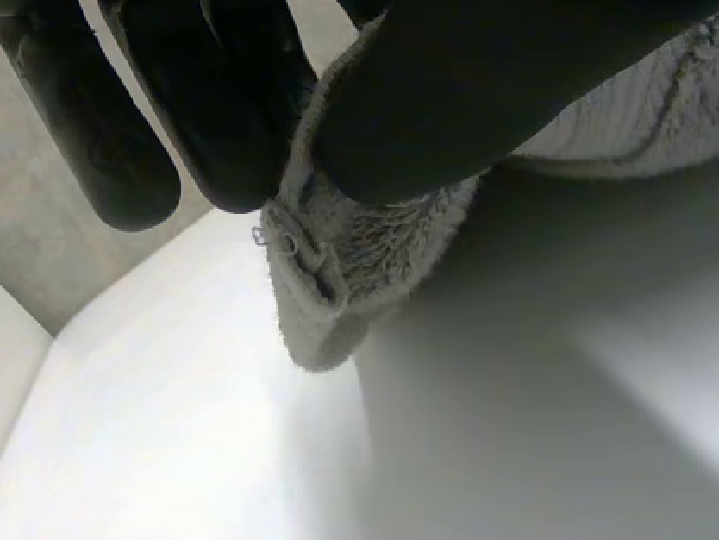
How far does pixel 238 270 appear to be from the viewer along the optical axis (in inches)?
18.27

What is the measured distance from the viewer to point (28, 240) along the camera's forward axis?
2.047ft

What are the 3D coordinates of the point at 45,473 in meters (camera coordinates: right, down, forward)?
(-0.184, 0.119, 0.394)

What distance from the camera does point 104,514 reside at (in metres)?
0.314

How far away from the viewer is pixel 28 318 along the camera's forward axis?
625 mm

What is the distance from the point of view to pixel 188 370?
1.261 ft

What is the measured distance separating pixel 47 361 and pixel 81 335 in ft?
0.135

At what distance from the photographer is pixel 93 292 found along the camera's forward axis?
65.4 cm

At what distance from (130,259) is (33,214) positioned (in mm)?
99

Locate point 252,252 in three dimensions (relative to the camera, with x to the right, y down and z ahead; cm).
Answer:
(-7.6, -1.3, 47.5)

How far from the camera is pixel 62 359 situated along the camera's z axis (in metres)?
0.559

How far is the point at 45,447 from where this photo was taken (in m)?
0.425

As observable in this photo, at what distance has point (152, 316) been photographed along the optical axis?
1.640 feet

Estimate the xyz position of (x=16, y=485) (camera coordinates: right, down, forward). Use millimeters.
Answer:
(-209, 131, 407)

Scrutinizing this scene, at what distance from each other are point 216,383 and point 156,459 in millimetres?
47
